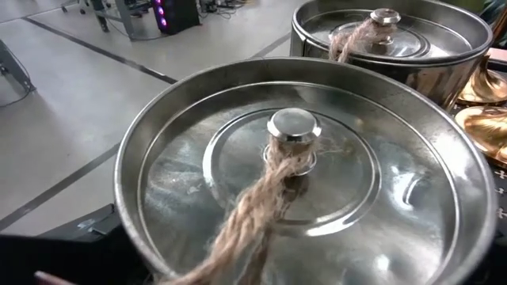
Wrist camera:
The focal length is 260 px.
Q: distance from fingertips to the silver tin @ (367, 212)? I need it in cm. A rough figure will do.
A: 4 centimeters.
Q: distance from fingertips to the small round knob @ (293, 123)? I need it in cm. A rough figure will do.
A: 3 centimeters.
